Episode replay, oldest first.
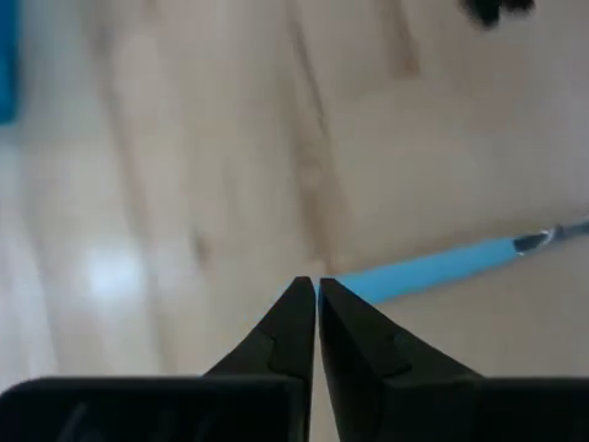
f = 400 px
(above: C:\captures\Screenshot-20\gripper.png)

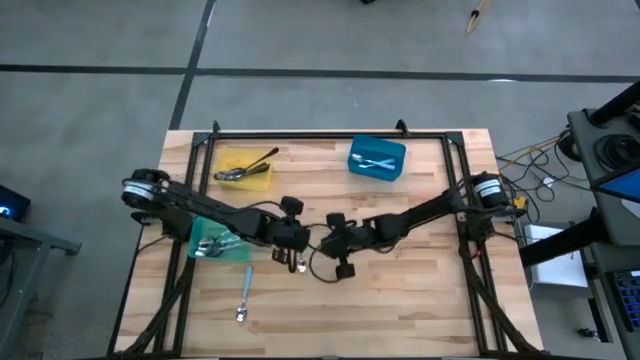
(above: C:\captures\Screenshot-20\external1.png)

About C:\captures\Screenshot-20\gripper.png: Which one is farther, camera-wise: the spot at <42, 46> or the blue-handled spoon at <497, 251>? spot at <42, 46>
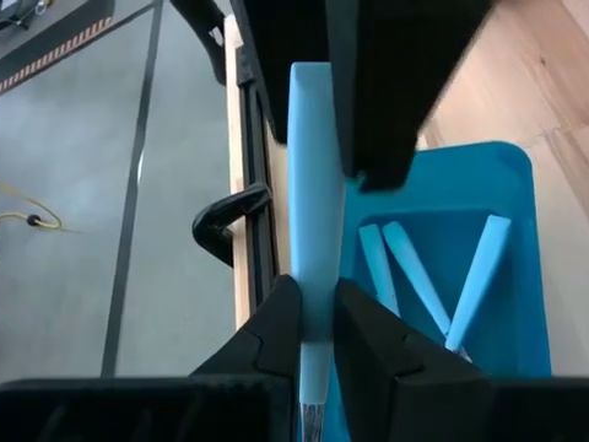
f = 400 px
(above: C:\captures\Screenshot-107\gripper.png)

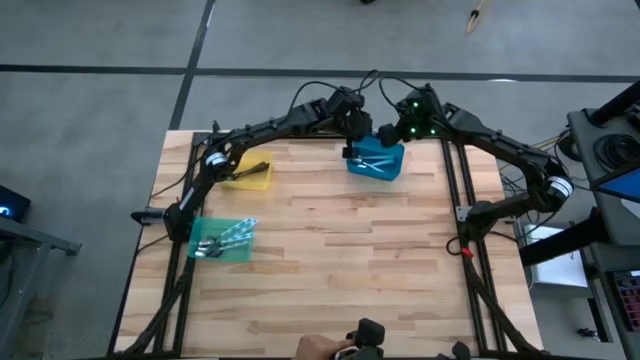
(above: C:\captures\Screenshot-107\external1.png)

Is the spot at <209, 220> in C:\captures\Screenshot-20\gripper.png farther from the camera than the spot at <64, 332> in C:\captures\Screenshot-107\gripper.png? Nope.
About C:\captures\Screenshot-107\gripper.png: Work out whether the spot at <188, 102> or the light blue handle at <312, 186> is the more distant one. spot at <188, 102>
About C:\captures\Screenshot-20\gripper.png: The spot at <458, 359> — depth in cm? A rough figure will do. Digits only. 15
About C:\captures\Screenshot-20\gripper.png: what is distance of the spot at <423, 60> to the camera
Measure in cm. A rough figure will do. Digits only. 16
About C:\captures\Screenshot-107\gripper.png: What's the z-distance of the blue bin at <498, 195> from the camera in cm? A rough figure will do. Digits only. 25
